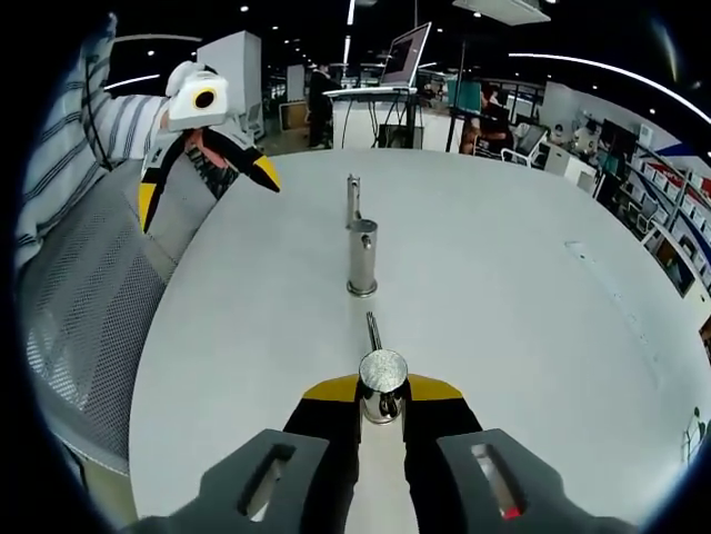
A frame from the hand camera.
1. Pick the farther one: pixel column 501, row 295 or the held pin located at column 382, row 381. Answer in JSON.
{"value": "pixel column 501, row 295"}
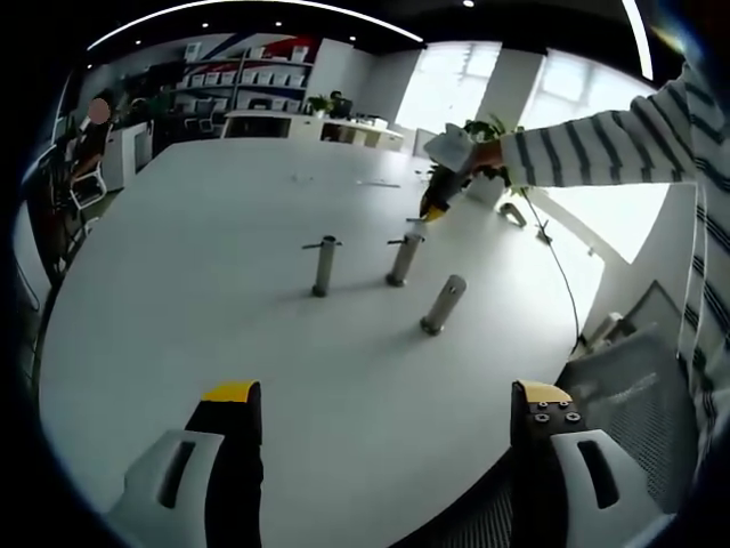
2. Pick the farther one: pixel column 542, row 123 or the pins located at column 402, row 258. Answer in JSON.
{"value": "pixel column 542, row 123"}
